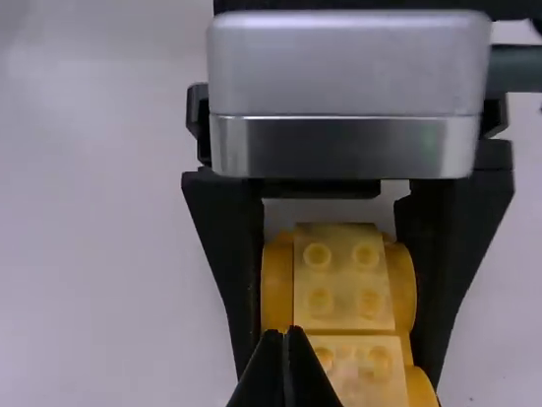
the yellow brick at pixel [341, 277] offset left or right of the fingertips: Right by 0.7 inches.
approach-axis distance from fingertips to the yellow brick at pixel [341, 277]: 1.3 inches.
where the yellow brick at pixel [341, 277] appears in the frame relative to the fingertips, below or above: Above.
